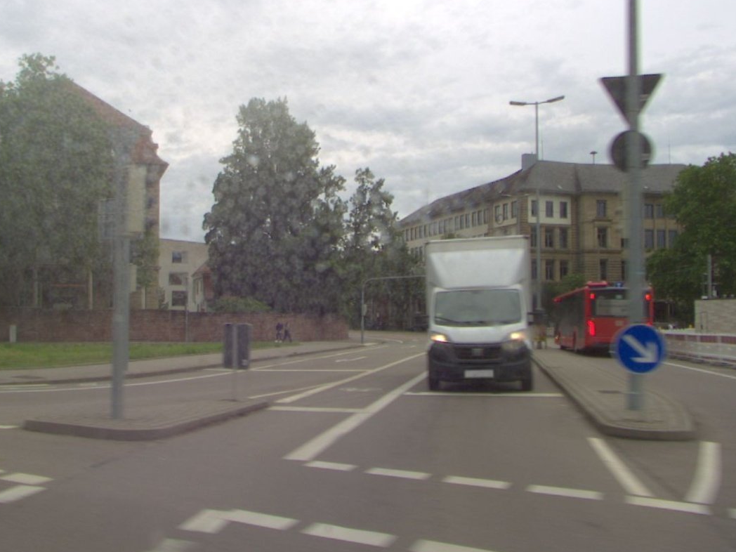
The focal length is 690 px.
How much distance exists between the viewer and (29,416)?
9.63 meters

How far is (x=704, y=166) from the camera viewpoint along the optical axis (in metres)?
87.1

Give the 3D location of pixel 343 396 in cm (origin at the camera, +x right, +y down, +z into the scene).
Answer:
(-50, 223, 1329)

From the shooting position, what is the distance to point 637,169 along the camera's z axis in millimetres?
10287

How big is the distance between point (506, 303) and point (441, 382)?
243cm

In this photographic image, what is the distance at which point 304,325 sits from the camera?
2306 inches

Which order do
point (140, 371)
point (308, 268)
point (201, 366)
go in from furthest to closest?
1. point (308, 268)
2. point (201, 366)
3. point (140, 371)

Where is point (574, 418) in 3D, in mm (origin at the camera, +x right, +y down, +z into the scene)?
(2843, 1932, 10267)

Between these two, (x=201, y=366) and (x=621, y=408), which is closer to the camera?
(x=621, y=408)

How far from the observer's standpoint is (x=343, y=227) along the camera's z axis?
64876 millimetres

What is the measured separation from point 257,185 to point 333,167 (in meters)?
7.56

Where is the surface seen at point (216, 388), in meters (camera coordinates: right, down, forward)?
(-3.39, 2.43, 15.06)

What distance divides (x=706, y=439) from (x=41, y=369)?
55.4ft

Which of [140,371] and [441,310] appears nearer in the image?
[441,310]

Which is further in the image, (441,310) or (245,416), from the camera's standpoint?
(441,310)

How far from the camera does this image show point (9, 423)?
8.79 metres

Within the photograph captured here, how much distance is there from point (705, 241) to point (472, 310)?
256 ft

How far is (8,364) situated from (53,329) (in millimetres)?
28473

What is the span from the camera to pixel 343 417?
1018 centimetres

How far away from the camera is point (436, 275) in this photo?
15721 millimetres

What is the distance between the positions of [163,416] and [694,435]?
6.34 meters

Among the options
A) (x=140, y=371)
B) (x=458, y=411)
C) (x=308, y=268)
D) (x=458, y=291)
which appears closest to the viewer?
(x=458, y=411)

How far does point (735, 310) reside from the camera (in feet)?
137
